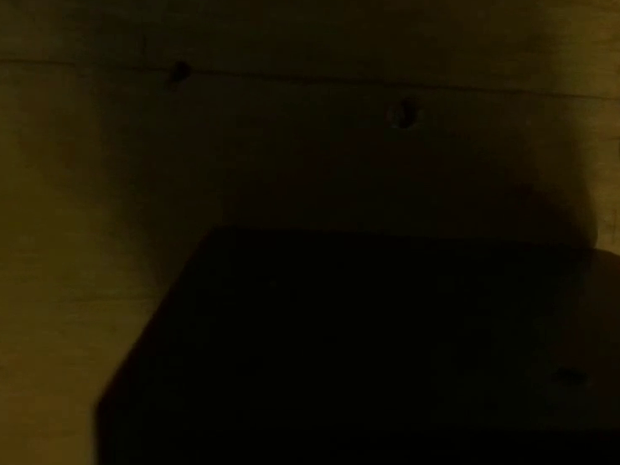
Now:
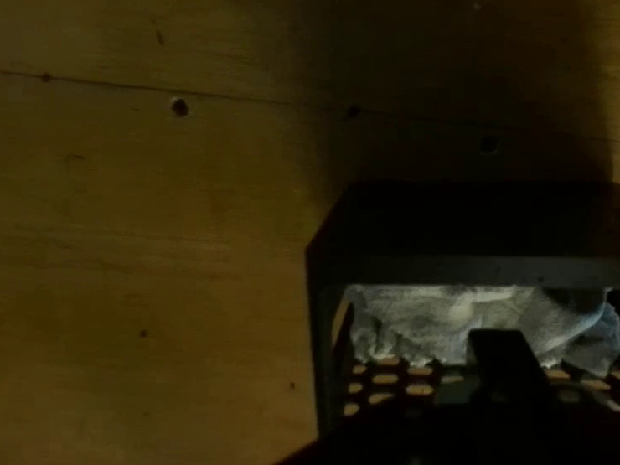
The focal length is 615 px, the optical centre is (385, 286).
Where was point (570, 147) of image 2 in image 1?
[527, 110]
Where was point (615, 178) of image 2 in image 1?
[593, 153]
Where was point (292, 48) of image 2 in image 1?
out of view
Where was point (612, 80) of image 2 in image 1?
[579, 5]
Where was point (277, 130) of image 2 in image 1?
[47, 111]
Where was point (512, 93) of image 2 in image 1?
[435, 30]
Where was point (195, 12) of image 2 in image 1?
out of view
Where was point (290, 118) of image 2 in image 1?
[68, 89]
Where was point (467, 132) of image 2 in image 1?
[371, 97]
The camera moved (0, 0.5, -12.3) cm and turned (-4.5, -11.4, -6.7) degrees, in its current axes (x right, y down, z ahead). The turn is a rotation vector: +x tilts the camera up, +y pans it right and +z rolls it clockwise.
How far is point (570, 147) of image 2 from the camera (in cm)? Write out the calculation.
In image 1: (527, 110)
Lens distortion: small
Without the rotation = (527, 110) rotated by (4.5, 11.4, 6.7) degrees = (695, 68)
Shift in x = 695 - 570 = 125 px
Pixels from centre = 695 - 385 = 310 px
Depth = (focal length * move right - pixels from centre * move ahead) / shift = (615 * 0 - 310 * (-12.3)) / 125 = (0 - (-3813)) / 125 = 3813 / 125 = 30.5 cm
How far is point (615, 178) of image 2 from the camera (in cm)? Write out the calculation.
In image 1: (593, 153)
Lens distortion: small
Without the rotation = (593, 153) rotated by (4.5, 11.4, 6.7) degrees = (767, 122)
Shift in x = 767 - 615 = 152 px
Pixels from centre = 767 - 385 = 382 px
Depth = (focal length * move right - pixels from centre * move ahead) / shift = (615 * 0 - 382 * (-12.3)) / 152 = (0 - (-4698.6)) / 152 = 4698.6 / 152 = 30.9 cm
